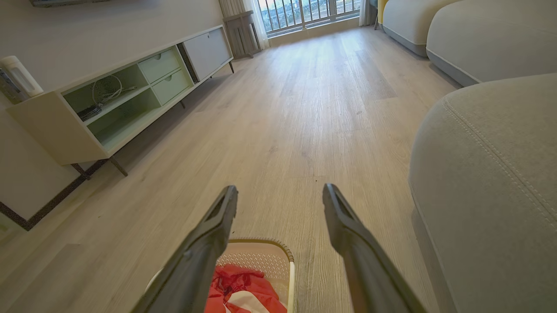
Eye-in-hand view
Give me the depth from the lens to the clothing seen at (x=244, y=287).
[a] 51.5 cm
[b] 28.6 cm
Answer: a
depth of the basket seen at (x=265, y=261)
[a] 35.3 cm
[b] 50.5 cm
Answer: b
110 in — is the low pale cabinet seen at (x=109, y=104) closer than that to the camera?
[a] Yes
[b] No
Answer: a
